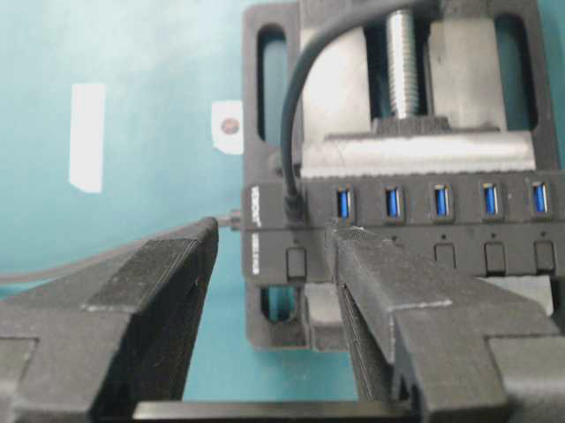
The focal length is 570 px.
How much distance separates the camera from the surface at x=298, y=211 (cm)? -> approximately 23.5 centimetres
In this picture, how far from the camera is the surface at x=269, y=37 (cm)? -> approximately 32.9 centimetres
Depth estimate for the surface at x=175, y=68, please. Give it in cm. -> approximately 32.6 centimetres
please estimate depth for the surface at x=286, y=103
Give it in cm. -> approximately 13.4 centimetres
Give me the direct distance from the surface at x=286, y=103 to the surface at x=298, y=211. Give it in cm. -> approximately 10.4 centimetres
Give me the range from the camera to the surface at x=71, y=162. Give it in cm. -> approximately 31.7 centimetres
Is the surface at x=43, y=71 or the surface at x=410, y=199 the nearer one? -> the surface at x=410, y=199
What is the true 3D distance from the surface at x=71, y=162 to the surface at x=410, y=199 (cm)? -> approximately 18.7 centimetres
